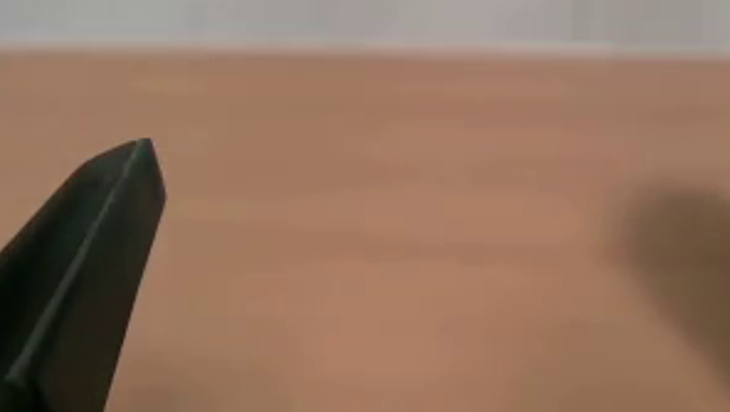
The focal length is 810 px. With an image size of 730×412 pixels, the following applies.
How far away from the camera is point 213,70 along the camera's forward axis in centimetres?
83.2

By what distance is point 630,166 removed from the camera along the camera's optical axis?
2.321 feet

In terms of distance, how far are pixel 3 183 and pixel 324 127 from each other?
0.921ft

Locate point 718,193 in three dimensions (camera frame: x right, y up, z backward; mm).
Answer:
(305, 10, -676)

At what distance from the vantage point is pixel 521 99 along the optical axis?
789 mm

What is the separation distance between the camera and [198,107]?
2.556 ft

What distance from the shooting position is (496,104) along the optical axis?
0.781m

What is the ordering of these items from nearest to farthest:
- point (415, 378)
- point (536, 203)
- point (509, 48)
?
1. point (415, 378)
2. point (536, 203)
3. point (509, 48)

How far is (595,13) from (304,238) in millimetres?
460

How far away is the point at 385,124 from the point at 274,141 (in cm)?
10.5

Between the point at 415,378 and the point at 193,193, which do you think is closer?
the point at 415,378

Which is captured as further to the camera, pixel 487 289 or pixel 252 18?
pixel 252 18

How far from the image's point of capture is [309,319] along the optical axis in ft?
1.872

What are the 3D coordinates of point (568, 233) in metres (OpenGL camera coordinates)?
(0.163, -0.022, -0.638)

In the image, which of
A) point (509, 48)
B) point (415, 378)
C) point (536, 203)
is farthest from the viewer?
point (509, 48)

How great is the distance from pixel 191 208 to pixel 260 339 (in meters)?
0.155

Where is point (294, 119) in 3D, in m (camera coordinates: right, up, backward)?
(-0.066, 0.081, -0.760)

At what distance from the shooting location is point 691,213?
65.6 cm

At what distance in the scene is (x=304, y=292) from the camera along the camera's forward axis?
58.9 centimetres

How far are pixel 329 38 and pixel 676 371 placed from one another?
532mm

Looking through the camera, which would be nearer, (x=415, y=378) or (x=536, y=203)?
(x=415, y=378)

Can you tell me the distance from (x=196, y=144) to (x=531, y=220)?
30.6 centimetres

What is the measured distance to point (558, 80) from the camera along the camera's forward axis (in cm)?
81.9
